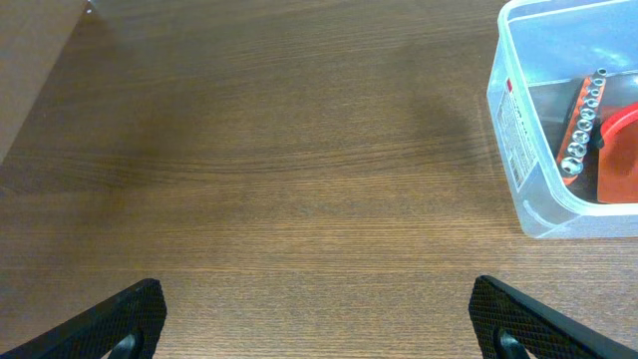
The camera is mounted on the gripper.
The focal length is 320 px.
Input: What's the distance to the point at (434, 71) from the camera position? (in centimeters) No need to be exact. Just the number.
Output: 37
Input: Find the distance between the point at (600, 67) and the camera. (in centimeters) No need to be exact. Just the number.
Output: 31
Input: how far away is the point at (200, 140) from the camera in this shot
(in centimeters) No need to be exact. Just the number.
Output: 40
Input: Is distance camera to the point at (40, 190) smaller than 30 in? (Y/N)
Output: Y
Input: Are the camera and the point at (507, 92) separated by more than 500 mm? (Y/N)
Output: N
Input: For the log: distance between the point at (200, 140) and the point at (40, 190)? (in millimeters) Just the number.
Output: 234
